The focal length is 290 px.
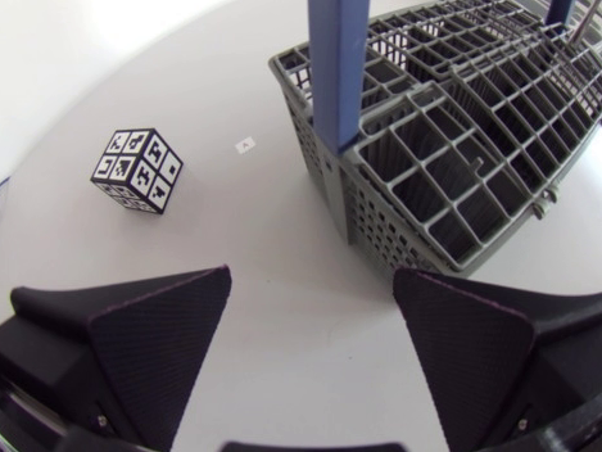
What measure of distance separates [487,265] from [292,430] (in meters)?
0.193

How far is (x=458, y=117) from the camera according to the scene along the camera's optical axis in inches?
4.46

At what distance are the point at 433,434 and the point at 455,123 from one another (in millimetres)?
204

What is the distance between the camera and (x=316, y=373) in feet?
0.620

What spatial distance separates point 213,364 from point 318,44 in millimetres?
220

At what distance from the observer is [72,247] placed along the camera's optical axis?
275 millimetres

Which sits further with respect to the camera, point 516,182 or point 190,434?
point 190,434

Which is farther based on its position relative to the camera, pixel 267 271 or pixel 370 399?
pixel 267 271

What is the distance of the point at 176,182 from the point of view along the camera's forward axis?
275mm

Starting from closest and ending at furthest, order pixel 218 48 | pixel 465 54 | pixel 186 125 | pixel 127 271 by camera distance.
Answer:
pixel 465 54, pixel 127 271, pixel 186 125, pixel 218 48

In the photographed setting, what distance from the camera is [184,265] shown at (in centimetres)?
23.9

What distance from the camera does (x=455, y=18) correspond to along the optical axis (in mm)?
138

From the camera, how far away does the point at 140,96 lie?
0.358 meters

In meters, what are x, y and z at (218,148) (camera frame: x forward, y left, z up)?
(0.282, 0.085, 0.078)

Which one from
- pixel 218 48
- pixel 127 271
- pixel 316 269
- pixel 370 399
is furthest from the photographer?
pixel 218 48

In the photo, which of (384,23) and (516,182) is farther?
(384,23)

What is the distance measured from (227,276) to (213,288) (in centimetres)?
1.1

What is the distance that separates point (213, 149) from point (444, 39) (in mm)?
235

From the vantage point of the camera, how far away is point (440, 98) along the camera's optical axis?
116 mm

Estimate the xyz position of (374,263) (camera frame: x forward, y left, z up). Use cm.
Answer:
(20.4, -5.2, -2.8)

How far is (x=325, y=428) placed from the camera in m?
0.172

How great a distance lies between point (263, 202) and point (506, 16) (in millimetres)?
252

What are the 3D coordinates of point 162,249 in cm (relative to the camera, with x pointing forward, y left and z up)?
(24.9, 12.9, -2.4)
